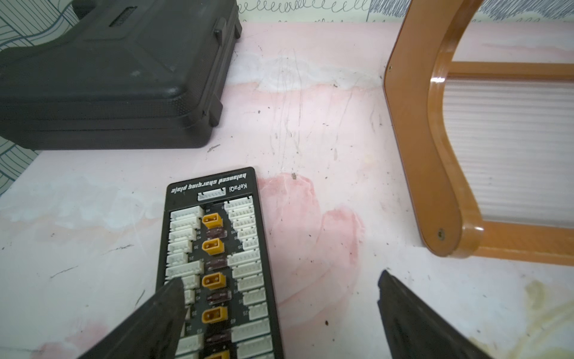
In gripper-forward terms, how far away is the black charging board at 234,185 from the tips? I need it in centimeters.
6.8

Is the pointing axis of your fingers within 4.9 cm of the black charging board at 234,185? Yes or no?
yes

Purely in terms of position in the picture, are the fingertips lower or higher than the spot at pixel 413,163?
lower

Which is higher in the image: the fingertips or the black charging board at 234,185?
the black charging board at 234,185

